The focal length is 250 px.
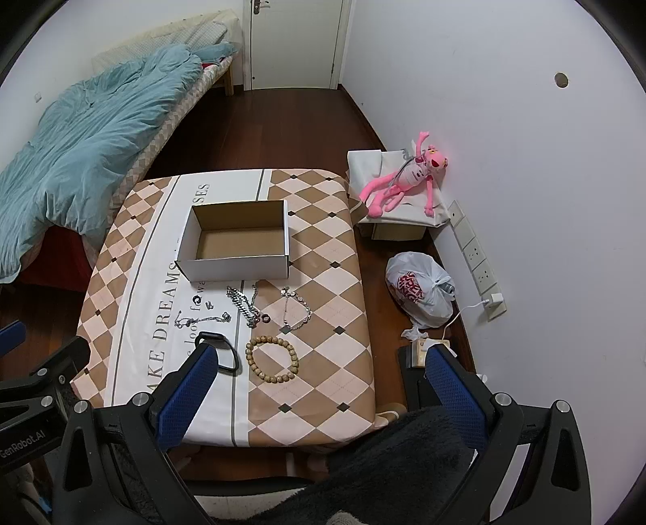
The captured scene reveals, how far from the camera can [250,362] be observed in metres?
0.344

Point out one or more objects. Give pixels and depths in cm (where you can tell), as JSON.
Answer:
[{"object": "pink plush toy", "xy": [404, 178], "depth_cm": 90.7}, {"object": "patterned tablecloth", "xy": [323, 355], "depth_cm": 36.7}, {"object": "thick silver chain", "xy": [242, 305]}, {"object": "wooden bead bracelet", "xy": [273, 360]}, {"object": "empty cardboard box", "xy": [238, 242], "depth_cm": 45.1}, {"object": "white plastic bag", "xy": [420, 289], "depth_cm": 75.2}]

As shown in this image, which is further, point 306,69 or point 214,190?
point 306,69

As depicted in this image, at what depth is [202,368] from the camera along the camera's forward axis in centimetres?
9.1

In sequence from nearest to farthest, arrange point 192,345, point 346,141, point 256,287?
point 192,345 < point 256,287 < point 346,141

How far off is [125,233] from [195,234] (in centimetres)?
21.6

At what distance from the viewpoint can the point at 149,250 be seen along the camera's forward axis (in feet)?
1.388

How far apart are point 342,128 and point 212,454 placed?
6.526ft

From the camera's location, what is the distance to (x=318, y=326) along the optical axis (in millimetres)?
390

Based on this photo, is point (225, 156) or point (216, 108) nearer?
point (225, 156)

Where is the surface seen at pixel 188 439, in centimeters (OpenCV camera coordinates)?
(-20.5, 25.3, 28.2)

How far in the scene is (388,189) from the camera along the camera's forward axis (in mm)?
886

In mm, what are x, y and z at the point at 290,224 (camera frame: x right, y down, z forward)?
(-62, -101, 487)

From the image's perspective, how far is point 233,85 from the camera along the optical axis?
182.5cm

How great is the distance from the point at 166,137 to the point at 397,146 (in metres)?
1.143

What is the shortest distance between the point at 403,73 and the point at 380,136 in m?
0.481

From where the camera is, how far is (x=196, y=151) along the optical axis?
4.309 feet

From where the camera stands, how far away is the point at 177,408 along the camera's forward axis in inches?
2.66
